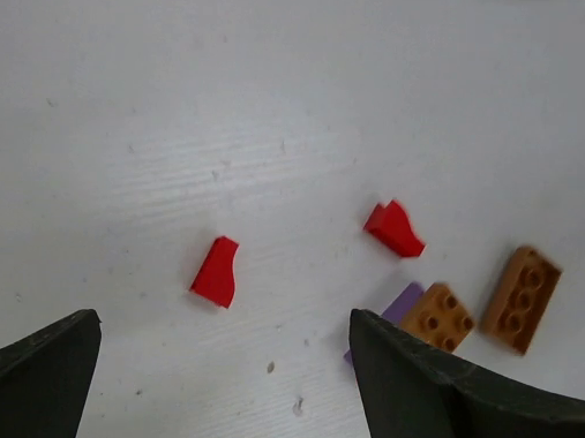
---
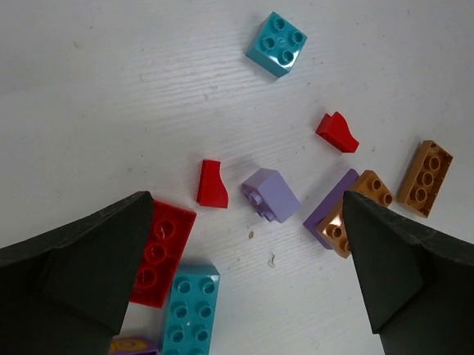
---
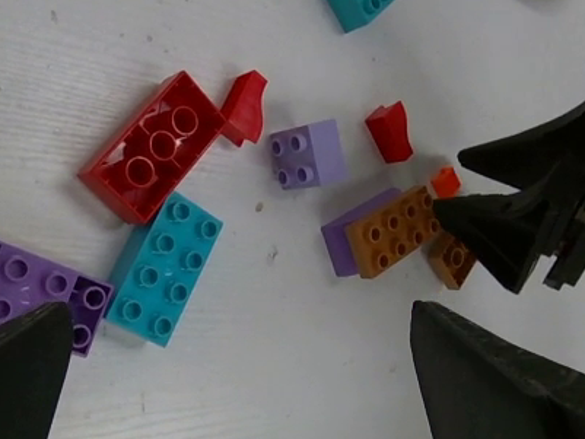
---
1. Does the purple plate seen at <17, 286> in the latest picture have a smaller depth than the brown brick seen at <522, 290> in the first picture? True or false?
True.
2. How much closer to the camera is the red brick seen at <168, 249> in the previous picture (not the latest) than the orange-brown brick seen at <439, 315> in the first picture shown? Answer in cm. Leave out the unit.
3.7
